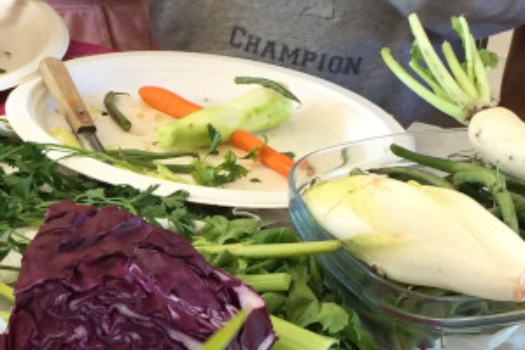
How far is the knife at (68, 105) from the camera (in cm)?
132.3
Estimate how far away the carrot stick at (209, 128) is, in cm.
130.1
